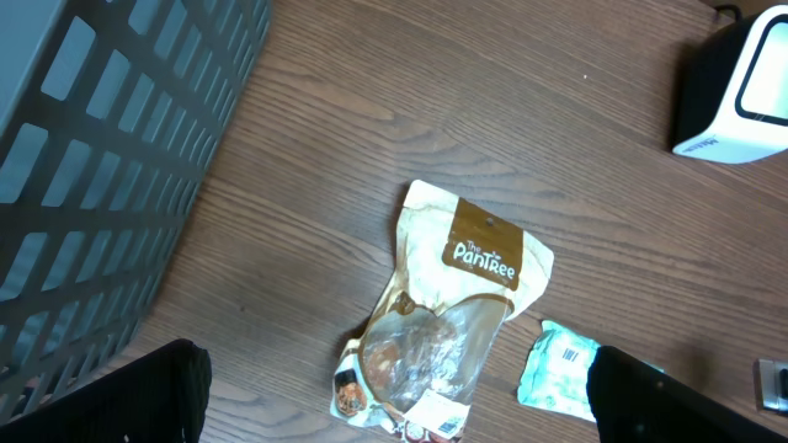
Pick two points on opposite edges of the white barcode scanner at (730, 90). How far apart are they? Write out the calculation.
Real size ≈ 13.2 cm
Endpoints: (730, 25), (730, 163)
Apparent size = 163 − 25 = 138 px
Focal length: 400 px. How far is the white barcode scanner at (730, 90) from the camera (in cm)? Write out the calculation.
Depth = focal length × real size / apparent size = 400 × 13.2 / 138 = 38.3 cm
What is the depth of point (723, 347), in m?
0.416
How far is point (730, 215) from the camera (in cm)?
42.3
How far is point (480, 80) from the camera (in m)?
0.390
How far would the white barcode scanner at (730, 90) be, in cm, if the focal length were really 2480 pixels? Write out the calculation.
Depth = focal length × real size / apparent size = 2480 × 13.2 / 138 = 237.2 cm
